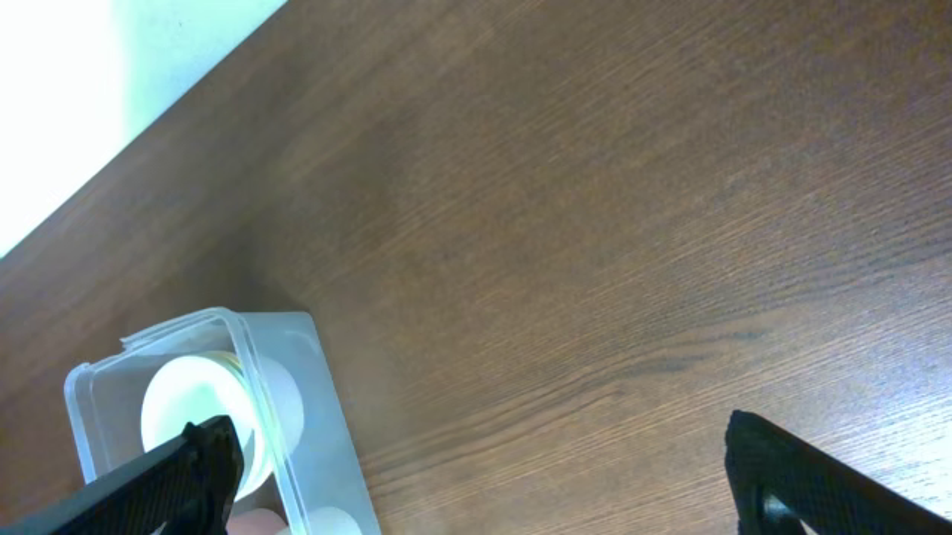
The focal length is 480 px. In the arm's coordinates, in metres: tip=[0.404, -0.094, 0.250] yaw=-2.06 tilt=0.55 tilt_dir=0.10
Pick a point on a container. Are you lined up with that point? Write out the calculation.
Container: pixel (269, 339)
Where the gripper would land: (593, 323)
Error right in the picture ≈ -0.225 m
Error up in the picture ≈ -0.013 m
Picture right, in the arm's axes = (cos(yaw), sin(yaw)) = (cos(-2.06), sin(-2.06)) = (-0.470, -0.883)
Picture up, in the arm's axes = (-sin(yaw), cos(yaw)) = (0.883, -0.470)
Move = error right × picture right + error up × picture up = -0.225 × (-0.470, -0.883) + (-0.013) × (0.883, -0.470) = (0.094, 0.205) m
Target = tip + move = (0.404, -0.094) + (0.094, 0.205) = (0.498, 0.111) m
Distance to move = √(0.094² + 0.205²) = 0.226 m
Lined up (within 0.02 m)? 0.226 ≥ 0.02, so no
